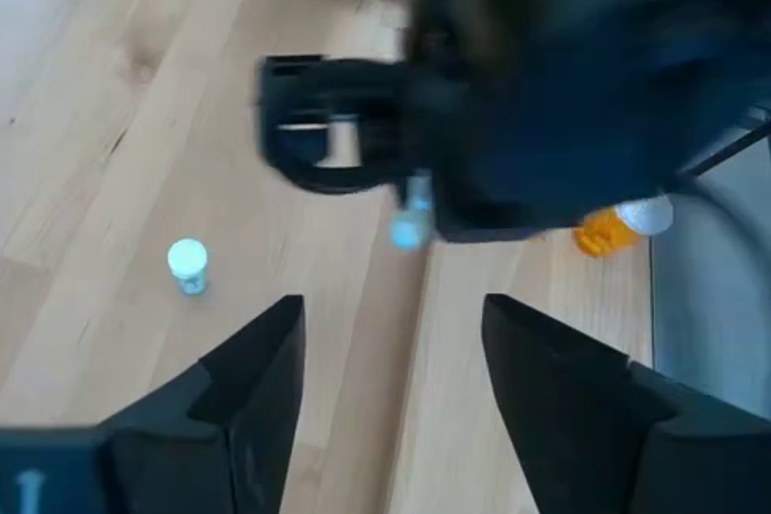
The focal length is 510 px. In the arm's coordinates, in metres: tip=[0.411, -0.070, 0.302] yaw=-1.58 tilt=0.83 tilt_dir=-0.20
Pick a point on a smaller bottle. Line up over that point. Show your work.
Smaller bottle: at (633, 221)
Where the gripper would land: (271, 431)
Error right in the picture ≈ 0.254 m
Error up in the picture ≈ 0.144 m
Picture right, in the arm's axes = (cos(yaw), sin(yaw)) = (cos(-1.58), sin(-1.58)) = (-0.009, -1.000)
Picture up, in the arm's axes = (-sin(yaw), cos(yaw)) = (1.000, -0.009)
Move = error right × picture right + error up × picture up = 0.254 × (-0.009, -1.000) + 0.144 × (1.000, -0.009) = (0.142, -0.255) m
Goal = tip + move = (0.411, -0.070) + (0.142, -0.255) = (0.553, -0.325) m
Distance to move = √(0.142² + (-0.255)²) = 0.292 m
Lined up before moving (within 0.02 m)? 0.292 ≥ 0.02, so no
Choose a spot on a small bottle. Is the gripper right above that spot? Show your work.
Small bottle: at (189, 254)
Where the gripper would land: (271, 431)
Error right in the picture ≈ -0.070 m
Error up in the picture ≈ 0.110 m
Picture right, in the arm's axes = (cos(yaw), sin(yaw)) = (cos(-1.58), sin(-1.58)) = (-0.009, -1.000)
Picture up, in the arm's axes = (-sin(yaw), cos(yaw)) = (1.000, -0.009)
Move = error right × picture right + error up × picture up = -0.070 × (-0.009, -1.000) + 0.110 × (1.000, -0.009) = (0.111, 0.069) m
Goal = tip + move = (0.411, -0.070) + (0.111, 0.069) = (0.522, -0.001) m
Distance to move = √(0.111² + 0.069²) = 0.131 m
Lined up (within 0.02 m)? 0.131 ≥ 0.02, so no
